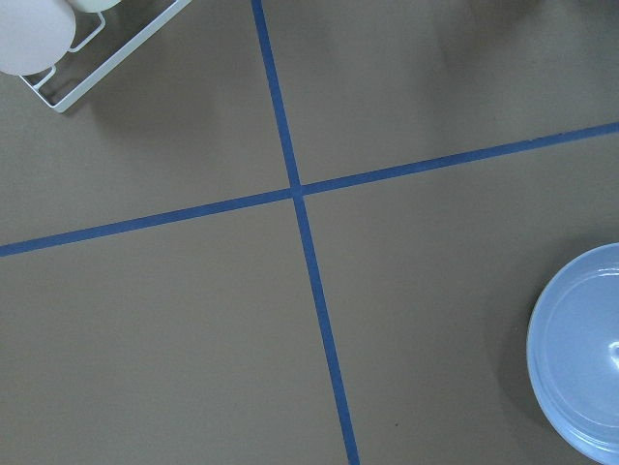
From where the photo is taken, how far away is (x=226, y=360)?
0.408 meters

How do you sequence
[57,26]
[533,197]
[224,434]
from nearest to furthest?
[57,26] < [224,434] < [533,197]

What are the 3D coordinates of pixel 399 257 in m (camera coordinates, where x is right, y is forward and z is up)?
(0.084, 0.422, -0.021)

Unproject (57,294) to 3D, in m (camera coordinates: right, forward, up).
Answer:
(-0.229, 0.408, -0.054)

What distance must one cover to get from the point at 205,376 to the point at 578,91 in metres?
0.450

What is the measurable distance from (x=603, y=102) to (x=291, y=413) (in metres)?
0.424

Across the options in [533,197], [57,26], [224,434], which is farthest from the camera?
[533,197]

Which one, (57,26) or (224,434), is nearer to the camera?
(57,26)

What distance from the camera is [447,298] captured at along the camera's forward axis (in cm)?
42.1

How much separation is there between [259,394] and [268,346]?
44 mm

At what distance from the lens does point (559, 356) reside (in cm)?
41.5

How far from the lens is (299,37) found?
1.435 ft

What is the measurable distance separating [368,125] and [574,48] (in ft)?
0.731

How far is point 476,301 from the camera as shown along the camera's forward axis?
1.383 ft

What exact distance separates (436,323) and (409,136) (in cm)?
17.9

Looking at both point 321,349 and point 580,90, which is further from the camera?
point 580,90

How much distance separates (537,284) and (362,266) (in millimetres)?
167

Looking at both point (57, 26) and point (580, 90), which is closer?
point (57, 26)

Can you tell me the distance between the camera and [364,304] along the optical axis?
417mm

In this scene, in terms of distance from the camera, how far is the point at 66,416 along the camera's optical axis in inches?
15.69

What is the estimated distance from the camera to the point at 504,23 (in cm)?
44.6

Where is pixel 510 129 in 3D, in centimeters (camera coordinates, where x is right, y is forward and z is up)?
(19.5, 43.7, 10.3)

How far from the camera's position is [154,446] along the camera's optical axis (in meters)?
0.399
